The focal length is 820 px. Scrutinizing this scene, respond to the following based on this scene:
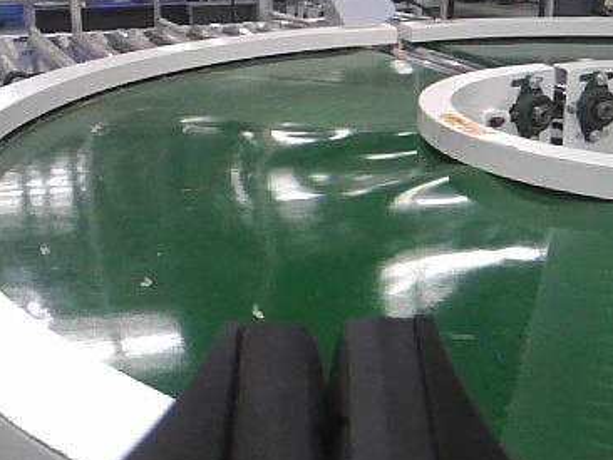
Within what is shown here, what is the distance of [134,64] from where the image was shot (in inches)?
51.41

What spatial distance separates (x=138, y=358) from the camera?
0.510 metres

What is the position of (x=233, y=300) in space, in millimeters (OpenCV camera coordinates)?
(-50, 49, 583)

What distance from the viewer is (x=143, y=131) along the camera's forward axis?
102.0 cm

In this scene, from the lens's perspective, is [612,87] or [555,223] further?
[612,87]

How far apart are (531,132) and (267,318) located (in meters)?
0.743

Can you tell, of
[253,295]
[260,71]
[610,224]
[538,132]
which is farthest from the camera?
[260,71]

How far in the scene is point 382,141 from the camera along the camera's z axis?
963mm

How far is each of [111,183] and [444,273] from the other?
37.2 centimetres

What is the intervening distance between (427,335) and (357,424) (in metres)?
0.021

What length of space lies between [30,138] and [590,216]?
2.107 feet

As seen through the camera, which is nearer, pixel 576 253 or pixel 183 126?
pixel 576 253

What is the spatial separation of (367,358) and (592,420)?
378 millimetres

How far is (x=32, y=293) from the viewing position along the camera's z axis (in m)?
0.597

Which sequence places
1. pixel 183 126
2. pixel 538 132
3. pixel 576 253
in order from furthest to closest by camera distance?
pixel 538 132 → pixel 183 126 → pixel 576 253

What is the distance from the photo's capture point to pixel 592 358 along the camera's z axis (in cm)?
50.2

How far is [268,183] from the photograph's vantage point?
827 mm

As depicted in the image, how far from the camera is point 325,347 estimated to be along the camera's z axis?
20.65 inches

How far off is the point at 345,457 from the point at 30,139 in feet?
3.142

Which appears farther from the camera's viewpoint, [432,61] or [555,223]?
[432,61]

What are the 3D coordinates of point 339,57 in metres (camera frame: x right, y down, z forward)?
(0.063, -0.324, 1.534)

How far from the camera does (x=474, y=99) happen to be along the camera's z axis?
111.4 centimetres

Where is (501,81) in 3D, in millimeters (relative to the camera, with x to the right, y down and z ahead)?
(278, -211, 1155)
